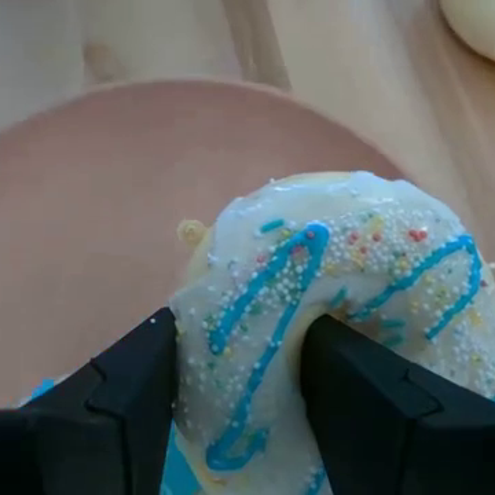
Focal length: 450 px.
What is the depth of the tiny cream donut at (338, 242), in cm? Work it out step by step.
Physical size ≈ 6.8 cm
Edge pixels: (178, 399), (475, 247)
Size in the image = √((475 - 178)² + (399 - 247)²) = 334 px
Depth = focal length · physical size / size in the image = 450 · 6.8 / 334 = 9.2 cm
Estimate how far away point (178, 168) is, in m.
0.156
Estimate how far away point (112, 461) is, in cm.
5.3
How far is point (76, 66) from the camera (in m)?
0.191
